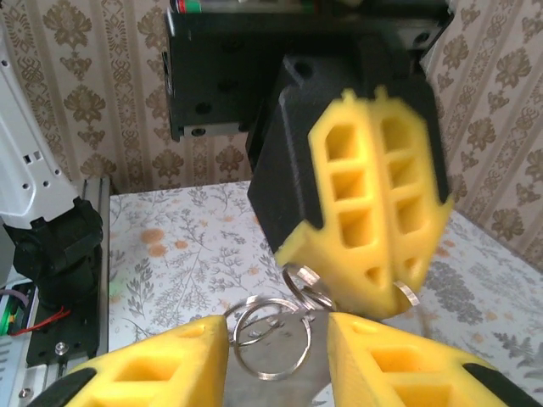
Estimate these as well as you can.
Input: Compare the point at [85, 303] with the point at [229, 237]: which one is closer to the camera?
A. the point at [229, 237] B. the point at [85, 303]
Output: B. the point at [85, 303]
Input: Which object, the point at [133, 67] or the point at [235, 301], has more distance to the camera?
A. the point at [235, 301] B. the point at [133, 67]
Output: B. the point at [133, 67]
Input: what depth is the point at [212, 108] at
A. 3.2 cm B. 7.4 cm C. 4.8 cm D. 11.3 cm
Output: D. 11.3 cm
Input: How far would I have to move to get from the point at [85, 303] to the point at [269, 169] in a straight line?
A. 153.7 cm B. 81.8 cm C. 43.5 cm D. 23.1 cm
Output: C. 43.5 cm
